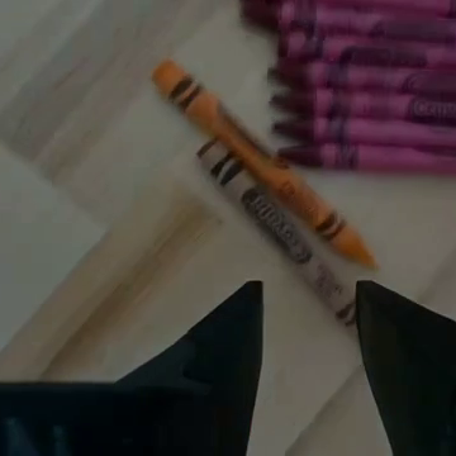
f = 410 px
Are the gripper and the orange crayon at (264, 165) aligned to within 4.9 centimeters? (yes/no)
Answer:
yes
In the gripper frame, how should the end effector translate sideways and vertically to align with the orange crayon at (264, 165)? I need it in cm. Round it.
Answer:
1 centimeter left; 3 centimeters up
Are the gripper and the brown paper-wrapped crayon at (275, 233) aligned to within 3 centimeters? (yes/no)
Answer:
yes
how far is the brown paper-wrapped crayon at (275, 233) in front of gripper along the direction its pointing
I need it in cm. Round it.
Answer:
3 centimeters
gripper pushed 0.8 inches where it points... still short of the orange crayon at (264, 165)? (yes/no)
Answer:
yes
